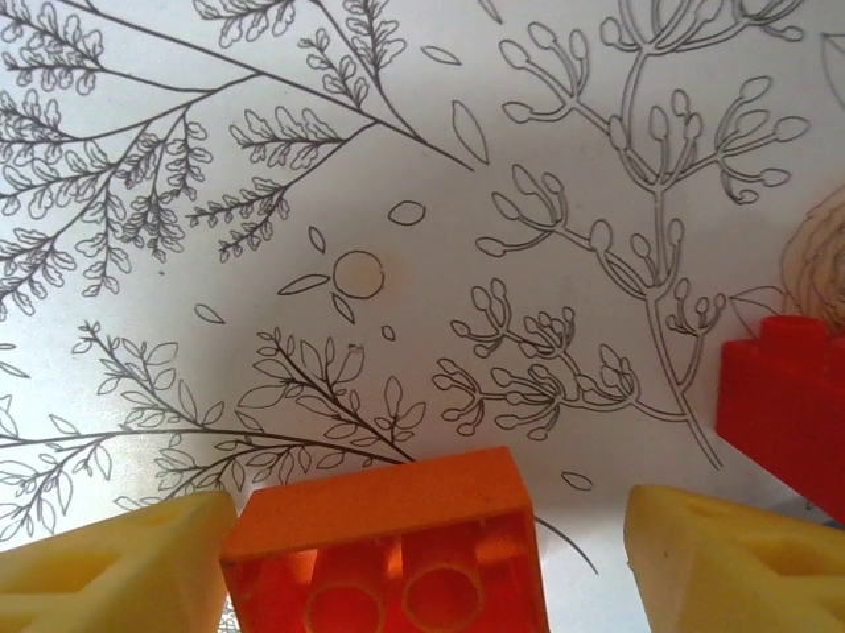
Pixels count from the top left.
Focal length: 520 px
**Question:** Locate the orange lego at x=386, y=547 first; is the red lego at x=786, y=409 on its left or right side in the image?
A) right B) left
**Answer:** A)

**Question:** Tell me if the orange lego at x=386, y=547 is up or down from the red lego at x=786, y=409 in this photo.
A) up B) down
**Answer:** B)

